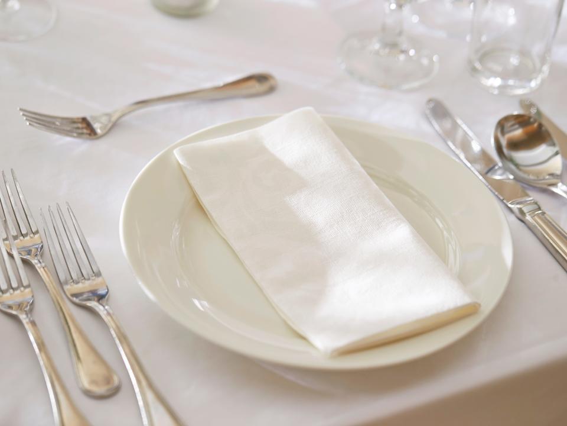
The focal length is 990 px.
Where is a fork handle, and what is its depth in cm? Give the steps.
Location: (210, 93)
Endpoints: (112, 112), (275, 80)
Span in the image = sqrt((275 - 112)^2 + (112 - 80)^2) = 166 px
Actual span ≈ 13.8 cm
Depth = focal length * actual span / span in the image = 990 * 13.8 / 166 = 82.3 cm
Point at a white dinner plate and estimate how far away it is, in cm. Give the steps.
Location: (238, 299)
Endpoints: (129, 261), (507, 231)
Span in the image = sqrt((507 - 129)^2 + (261 - 231)^2) = 379 px
Actual span ≈ 24.9 cm
Depth = focal length * actual span / span in the image = 990 * 24.9 / 379 = 65.0 cm
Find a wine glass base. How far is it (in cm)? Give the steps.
Location: (386, 62)
Endpoints: (340, 52), (436, 73)
Span in the image = sqrt((436 - 340)^2 + (73 - 52)^2) = 98 px
Actual span ≈ 8.6 cm
Depth = focal length * actual span / span in the image = 990 * 8.6 / 98 = 86.9 cm
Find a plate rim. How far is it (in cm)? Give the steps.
Location: (296, 362)
Endpoints: (119, 232), (508, 276)
Span in the image = sqrt((508 - 119)^2 + (276 - 232)^2) = 391 px
Actual span ≈ 23.8 cm
Depth = focal length * actual span / span in the image = 990 * 23.8 / 391 = 60.3 cm
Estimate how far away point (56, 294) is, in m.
0.621
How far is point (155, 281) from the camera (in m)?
0.608
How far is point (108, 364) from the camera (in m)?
0.593
